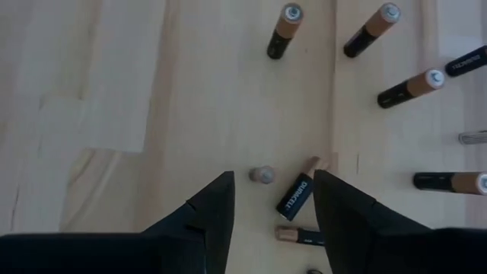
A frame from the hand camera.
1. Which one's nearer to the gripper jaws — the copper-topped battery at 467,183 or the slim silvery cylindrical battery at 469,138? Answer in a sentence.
The copper-topped battery, it's closer.
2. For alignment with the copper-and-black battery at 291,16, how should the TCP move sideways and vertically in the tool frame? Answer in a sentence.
0.017 m to the right and 0.072 m up should do it.
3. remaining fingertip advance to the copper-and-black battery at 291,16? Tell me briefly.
0.066 m forward.
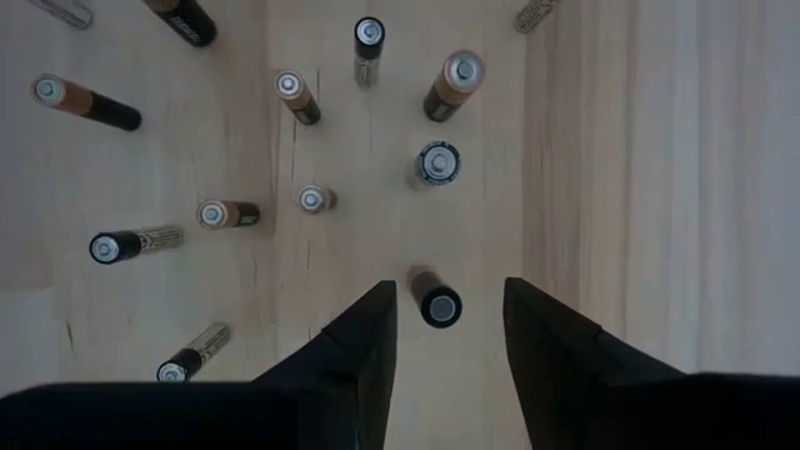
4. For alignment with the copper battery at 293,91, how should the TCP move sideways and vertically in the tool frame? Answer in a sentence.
0.046 m to the left and 0.051 m up should do it.
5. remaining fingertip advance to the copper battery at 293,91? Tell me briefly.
0.043 m forward.
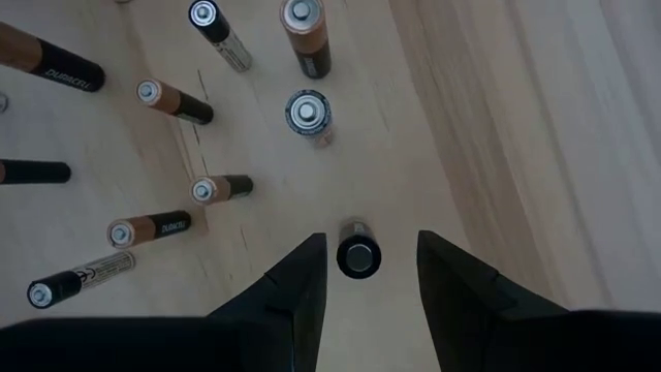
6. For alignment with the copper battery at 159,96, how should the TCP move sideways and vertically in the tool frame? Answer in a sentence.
0.068 m to the left and 0.045 m up should do it.
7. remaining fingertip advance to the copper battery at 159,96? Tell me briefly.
0.019 m forward.
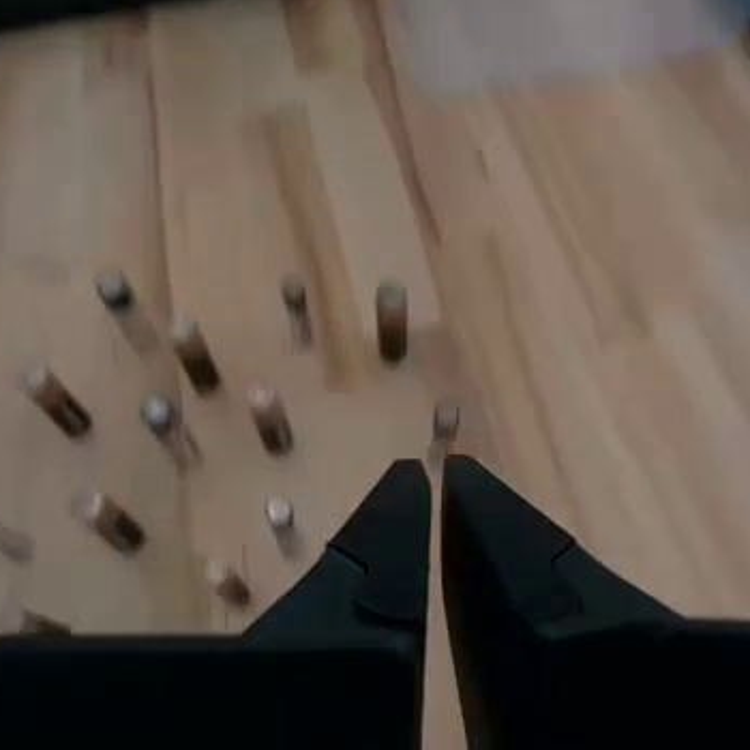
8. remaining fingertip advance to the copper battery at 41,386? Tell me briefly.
0.170 m forward.
